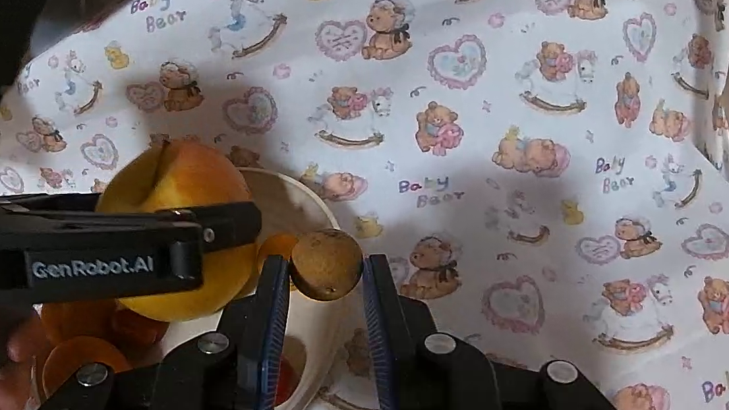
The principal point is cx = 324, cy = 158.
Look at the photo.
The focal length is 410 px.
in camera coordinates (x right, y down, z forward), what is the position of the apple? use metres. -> (-0.060, 0.008, 0.168)
